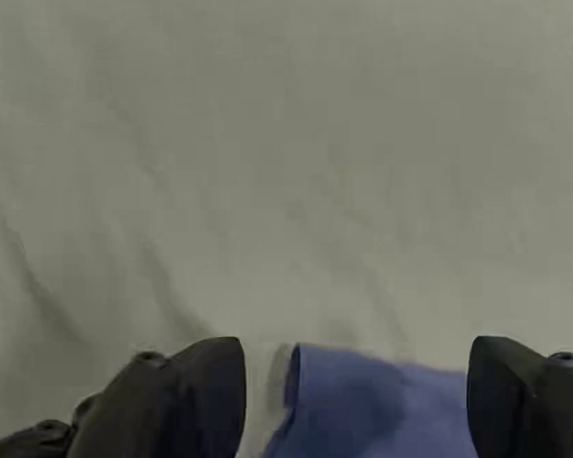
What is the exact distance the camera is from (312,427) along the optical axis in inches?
5.69

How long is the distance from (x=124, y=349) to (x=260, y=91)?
0.14m

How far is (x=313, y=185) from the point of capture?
18.7cm

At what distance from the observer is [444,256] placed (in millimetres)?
182

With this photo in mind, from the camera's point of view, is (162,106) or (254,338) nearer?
(254,338)

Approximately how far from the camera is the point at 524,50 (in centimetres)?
26.8

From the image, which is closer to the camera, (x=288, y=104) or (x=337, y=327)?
(x=337, y=327)

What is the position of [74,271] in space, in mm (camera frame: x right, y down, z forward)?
(-89, 20, 154)

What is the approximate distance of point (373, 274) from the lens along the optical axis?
17.3 cm

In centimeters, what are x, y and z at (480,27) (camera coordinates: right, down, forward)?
(16.0, -16.7, 26.9)

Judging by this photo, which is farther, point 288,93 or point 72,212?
point 288,93

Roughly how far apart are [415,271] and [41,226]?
6.72 inches

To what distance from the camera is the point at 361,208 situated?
18.6 centimetres

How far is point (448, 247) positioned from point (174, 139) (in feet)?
0.47

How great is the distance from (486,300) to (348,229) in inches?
3.07

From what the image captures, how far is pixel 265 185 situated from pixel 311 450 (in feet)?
0.38

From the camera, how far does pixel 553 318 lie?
0.17 metres

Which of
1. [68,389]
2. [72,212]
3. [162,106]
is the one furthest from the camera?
[162,106]

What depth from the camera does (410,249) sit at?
18.1 centimetres

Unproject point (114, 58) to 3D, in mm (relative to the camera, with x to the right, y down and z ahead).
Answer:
(-101, -92, 198)

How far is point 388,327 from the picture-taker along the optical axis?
16.5 cm

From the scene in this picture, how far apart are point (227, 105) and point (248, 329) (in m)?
0.11

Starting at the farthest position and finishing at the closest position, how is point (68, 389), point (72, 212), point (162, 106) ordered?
point (162, 106)
point (72, 212)
point (68, 389)
